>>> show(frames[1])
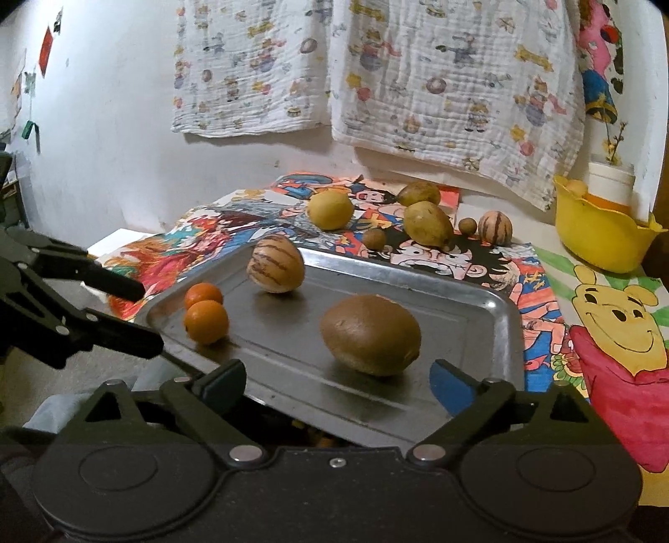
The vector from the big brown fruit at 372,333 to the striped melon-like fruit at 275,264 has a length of 12.4cm.
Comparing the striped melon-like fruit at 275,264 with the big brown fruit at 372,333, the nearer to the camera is the big brown fruit.
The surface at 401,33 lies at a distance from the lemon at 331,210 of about 37.5cm.
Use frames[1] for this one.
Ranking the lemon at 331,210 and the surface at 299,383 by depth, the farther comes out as the lemon at 331,210.
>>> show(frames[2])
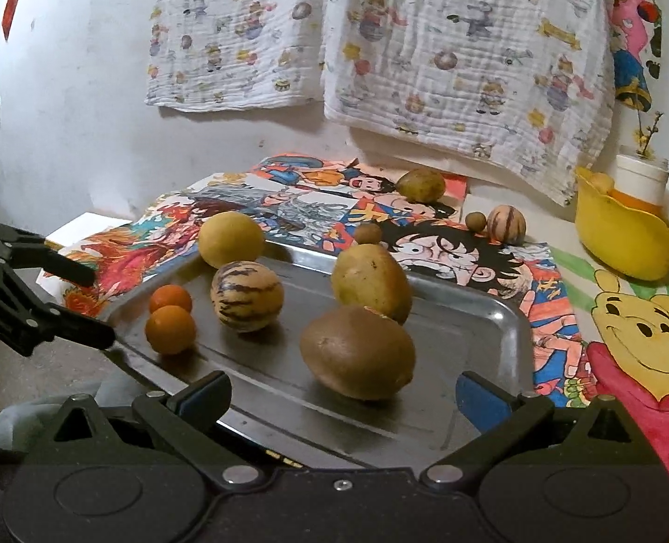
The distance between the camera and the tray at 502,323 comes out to 25.7cm.
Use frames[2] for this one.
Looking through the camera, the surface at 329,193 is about 50.5cm away.
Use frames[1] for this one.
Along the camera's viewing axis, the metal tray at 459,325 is 25.5cm out.
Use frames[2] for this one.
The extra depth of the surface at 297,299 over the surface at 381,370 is 11.6cm.
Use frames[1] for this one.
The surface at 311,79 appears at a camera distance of 52.1cm.
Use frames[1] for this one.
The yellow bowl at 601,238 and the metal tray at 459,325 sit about 28.1cm from each other.
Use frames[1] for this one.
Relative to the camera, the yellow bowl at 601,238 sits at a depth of 31.2cm.
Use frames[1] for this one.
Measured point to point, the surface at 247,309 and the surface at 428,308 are 16.3cm apart.
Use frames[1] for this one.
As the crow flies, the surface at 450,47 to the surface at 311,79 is 27.7cm.
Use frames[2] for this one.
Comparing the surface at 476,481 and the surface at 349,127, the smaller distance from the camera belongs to the surface at 476,481.
